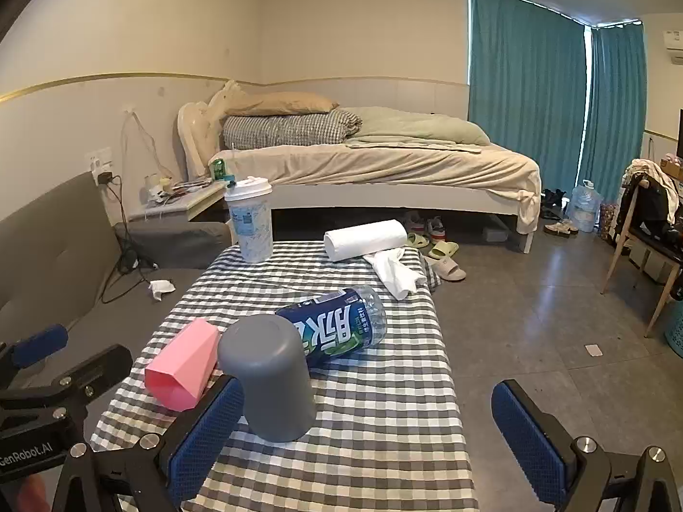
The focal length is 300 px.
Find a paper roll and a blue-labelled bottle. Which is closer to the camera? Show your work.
Paper roll: at (354, 241), depth ≈ 51.0 cm
Blue-labelled bottle: at (346, 320), depth ≈ 30.2 cm
Depths: 30.2 < 51.0
Closer to the camera: blue-labelled bottle
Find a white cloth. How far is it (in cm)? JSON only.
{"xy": [397, 276], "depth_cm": 43.2}
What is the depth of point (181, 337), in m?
0.269
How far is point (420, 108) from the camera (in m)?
2.563
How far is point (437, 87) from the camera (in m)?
2.434
